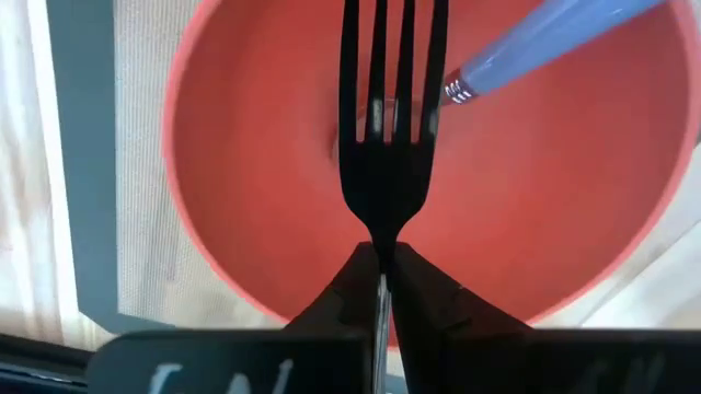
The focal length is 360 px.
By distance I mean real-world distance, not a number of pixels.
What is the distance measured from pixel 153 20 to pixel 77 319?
0.723 feet

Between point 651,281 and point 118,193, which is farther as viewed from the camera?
point 651,281

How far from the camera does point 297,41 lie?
0.131m

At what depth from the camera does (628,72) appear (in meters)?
0.103

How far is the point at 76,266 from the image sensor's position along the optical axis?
221 millimetres

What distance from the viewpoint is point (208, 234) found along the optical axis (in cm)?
11.9

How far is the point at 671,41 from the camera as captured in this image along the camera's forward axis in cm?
8.6

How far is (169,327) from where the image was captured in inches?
9.99

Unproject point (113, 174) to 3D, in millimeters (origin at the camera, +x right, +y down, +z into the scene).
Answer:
(-127, -14, 186)

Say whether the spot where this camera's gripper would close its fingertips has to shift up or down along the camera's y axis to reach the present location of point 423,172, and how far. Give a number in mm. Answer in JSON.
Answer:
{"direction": "up", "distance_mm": 27}

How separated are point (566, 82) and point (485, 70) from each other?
0.040 m

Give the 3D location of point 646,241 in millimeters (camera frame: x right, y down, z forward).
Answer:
(177, 25, 212)

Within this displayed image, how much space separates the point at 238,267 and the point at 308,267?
3.2cm

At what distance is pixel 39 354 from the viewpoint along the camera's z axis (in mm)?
260

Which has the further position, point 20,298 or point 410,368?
point 20,298

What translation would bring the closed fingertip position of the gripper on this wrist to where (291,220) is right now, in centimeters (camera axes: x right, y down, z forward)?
(-3.7, -1.0, 4.5)

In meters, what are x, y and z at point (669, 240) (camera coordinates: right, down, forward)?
(0.191, 0.024, 0.211)

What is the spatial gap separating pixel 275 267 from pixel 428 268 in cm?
7.4

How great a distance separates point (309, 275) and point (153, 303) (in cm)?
15.3

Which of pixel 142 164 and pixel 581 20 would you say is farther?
pixel 142 164

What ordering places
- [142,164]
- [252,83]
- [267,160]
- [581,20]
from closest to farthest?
[581,20]
[252,83]
[267,160]
[142,164]

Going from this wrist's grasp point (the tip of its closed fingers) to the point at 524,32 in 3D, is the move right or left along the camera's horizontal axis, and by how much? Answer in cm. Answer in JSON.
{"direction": "right", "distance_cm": 3.5}

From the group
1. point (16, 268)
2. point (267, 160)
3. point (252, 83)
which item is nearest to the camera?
point (252, 83)

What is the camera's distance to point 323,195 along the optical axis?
6.65 inches

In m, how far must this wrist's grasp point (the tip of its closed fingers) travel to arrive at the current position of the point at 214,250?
0.059

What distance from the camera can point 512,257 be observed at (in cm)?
14.6

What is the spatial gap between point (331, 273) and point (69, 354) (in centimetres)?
24.7
